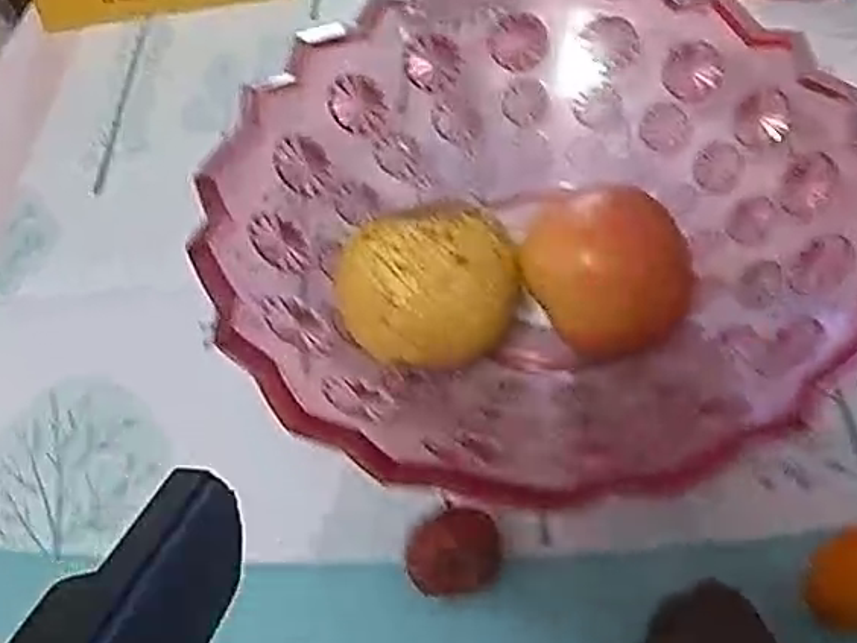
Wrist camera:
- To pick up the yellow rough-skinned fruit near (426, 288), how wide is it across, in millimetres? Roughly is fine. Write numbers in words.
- Sixty-eight millimetres.
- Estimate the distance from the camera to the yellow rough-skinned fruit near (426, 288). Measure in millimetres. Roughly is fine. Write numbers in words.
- Three hundred twenty-seven millimetres.
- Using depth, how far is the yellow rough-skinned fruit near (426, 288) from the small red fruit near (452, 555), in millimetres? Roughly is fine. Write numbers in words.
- Ninety-four millimetres.
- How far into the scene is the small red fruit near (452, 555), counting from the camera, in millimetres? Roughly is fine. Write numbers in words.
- Three hundred two millimetres.
